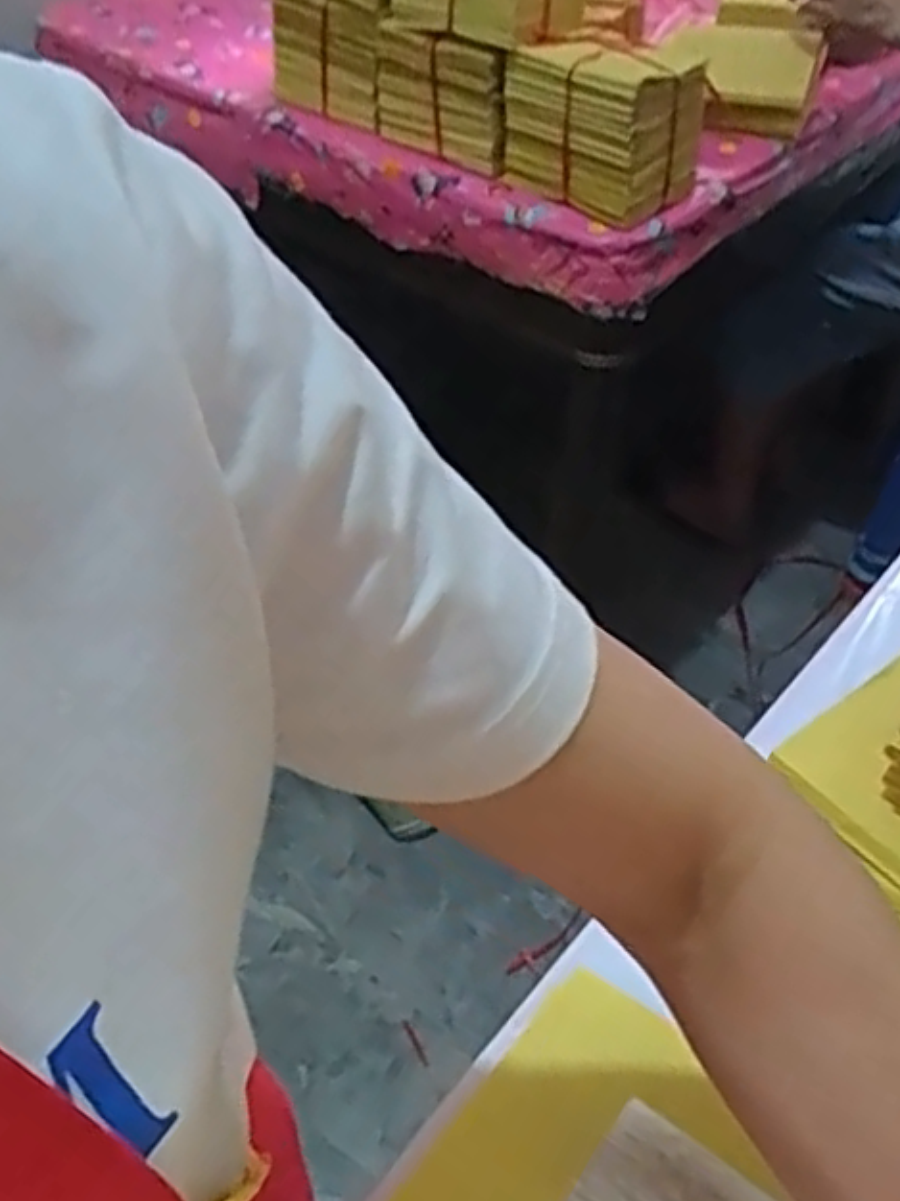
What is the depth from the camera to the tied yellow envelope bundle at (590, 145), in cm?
113.1
